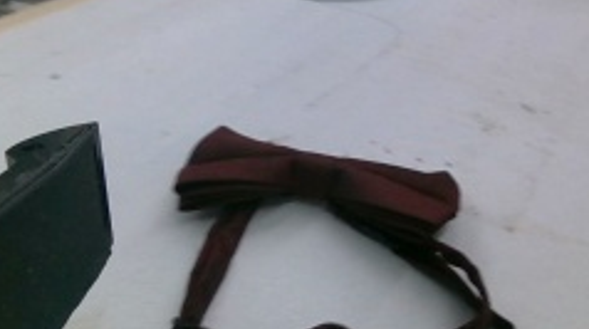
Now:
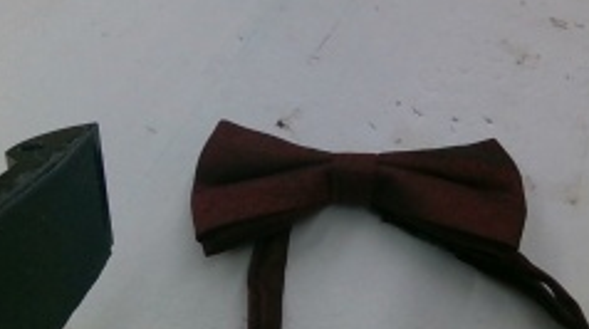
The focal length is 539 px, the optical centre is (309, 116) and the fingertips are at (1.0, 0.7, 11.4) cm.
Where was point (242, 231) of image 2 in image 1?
[214, 191]
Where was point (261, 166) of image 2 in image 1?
[241, 152]
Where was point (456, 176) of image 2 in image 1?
[401, 180]
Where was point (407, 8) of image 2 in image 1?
[399, 83]
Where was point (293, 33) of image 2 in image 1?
[299, 88]
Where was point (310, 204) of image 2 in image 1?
[275, 182]
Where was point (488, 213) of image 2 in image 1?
[419, 202]
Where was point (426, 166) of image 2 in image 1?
[377, 170]
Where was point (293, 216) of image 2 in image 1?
[260, 195]
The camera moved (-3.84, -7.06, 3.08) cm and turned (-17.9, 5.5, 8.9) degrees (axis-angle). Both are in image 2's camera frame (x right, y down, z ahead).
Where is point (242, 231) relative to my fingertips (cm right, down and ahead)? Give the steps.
Match in image 1: (214, 191)
Lens distortion: small
Corrected for the turn = (214, 191) rotated by (17.9, -5.5, -8.9) degrees = (159, 40)
Shift in y = 40 - 231 = -191 px
Pixels from centre = 40 - 116 = -76 px
Depth = (focal length * move down - pixels from centre * move ahead) / shift = (539 * (-7.06) - (-76) * 3.08) / (-191) = (-3805.34 - (-234.08)) / (-191) = -3571.26 / (-191) = 18.7 cm
Right of the camera = (x - centre x) * depth / focal length = (242 - 309) * 18.7 / 539 = -2.3 cm
Down from the camera = (y - centre y) * depth / focal length = (231 - 116) * 18.7 / 539 = 4.0 cm
From the fingertips = (right, down, depth) - fingertips = (-2.3, 4.0, 18.7) - (1.0, 0.7, 11.4) = (-3.3, 3.3, 7.3) cm
Between the fingers? no
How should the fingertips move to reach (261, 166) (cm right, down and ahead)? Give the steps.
Match in image 1: (241, 152)
Lens distortion: small
Corrected for the turn = (241, 152) rotated by (17.9, -5.5, -8.9) degrees = (178, -4)
Shift in y = -4 - 166 = -170 px
Pixels from centre = -4 - 116 = -120 px
Depth = (focal length * move down - pixels from centre * move ahead) / shift = (539 * (-7.06) - (-120) * 3.08) / (-170) = (-3805.34 - (-369.6)) / (-170) = -3435.74 / (-170) = 20.2 cm
Right of the camera = (x - centre x) * depth / focal length = (261 - 309) * 20.2 / 539 = -1.8 cm
Down from the camera = (y - centre y) * depth / focal length = (166 - 116) * 20.2 / 539 = 1.9 cm
From the fingertips = (right, down, depth) - fingertips = (-1.8, 1.9, 20.2) - (1.0, 0.7, 11.4) = (-2.8, 1.2, 8.8) cm
Between the fingers? no
